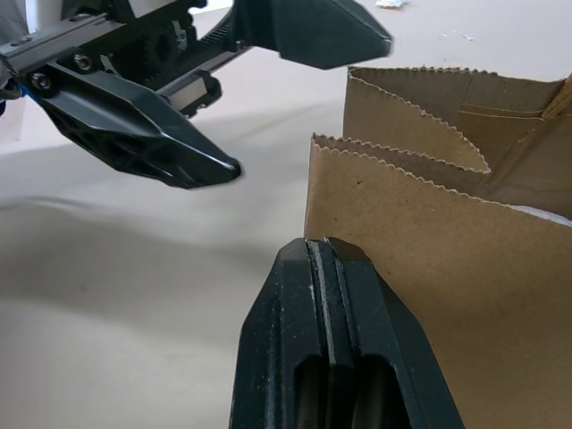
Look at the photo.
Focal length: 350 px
For this image, determine the depth of the spot at pixel (405, 336). Answer in mm. -> around 62 millimetres
For this image, determine the depth of the spot at pixel (205, 93). Answer in mm. -> around 157 millimetres
For this image, determine the depth of the spot at pixel (117, 88). Answer in mm. -> around 105 millimetres
For this image, determine the depth of the spot at pixel (378, 199). Answer in mm. -> around 84 millimetres
